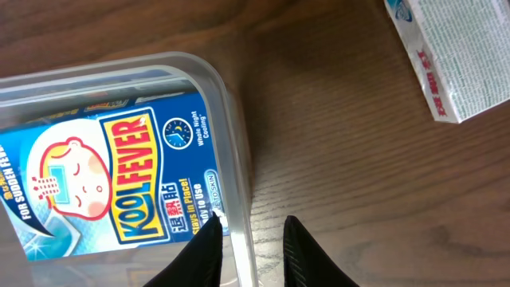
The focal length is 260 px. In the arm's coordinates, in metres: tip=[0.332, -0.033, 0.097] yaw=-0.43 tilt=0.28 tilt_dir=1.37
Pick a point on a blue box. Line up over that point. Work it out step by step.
Blue box: pixel (95, 175)
Where the gripper would land: (262, 164)
Error right in the picture: about -0.116 m
Error up in the picture: about -0.003 m
Picture right, in the arm's axes = (cos(yaw), sin(yaw)) = (cos(-0.43), sin(-0.43)) = (0.909, -0.417)
Picture up, in the arm's axes = (-sin(yaw), cos(yaw)) = (0.417, 0.909)
Move = error right * picture right + error up * picture up = -0.116 * (0.909, -0.417) + (-0.003) * (0.417, 0.909) = (-0.107, 0.046) m
New position = tip + move = (0.332, -0.033) + (-0.107, 0.046) = (0.225, 0.013) m
Distance to move = sqrt((-0.107)^2 + 0.046^2) = 0.116 m
Lined up already (within 0.02 m)? 0.116 >= 0.02, so no
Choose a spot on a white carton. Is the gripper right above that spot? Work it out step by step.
White carton: pixel (446, 55)
Where the gripper would land: (262, 164)
Error right in the picture: about 0.109 m
Error up in the picture: about 0.077 m
Picture right, in the arm's axes = (cos(yaw), sin(yaw)) = (cos(-0.43), sin(-0.43)) = (0.909, -0.417)
Picture up, in the arm's axes = (-sin(yaw), cos(yaw)) = (0.417, 0.909)
Move = error right * picture right + error up * picture up = 0.109 * (0.909, -0.417) + 0.077 * (0.417, 0.909) = (0.131, 0.025) m
New position = tip + move = (0.332, -0.033) + (0.131, 0.025) = (0.463, -0.008) m
Distance to move = sqrt(0.131^2 + 0.025^2) = 0.133 m
Lined up (within 0.02 m)? 0.133 >= 0.02, so no
